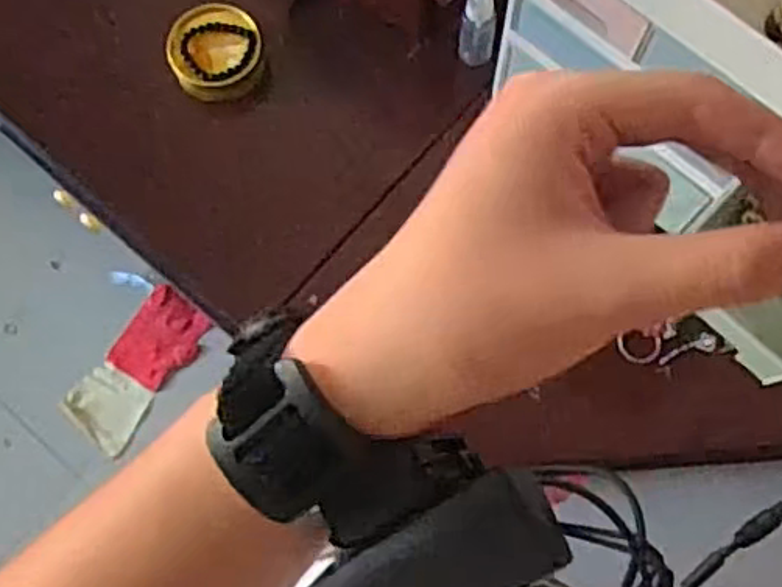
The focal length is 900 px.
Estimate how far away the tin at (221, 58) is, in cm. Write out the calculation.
Edge pixels: (164, 52), (264, 52)
True span: about 9.2 cm
Apparent span = 264 - 164 = 100 px
Distance = focal length * true span / apparent span = 900 * 9.2 / 100 = 82.8 cm
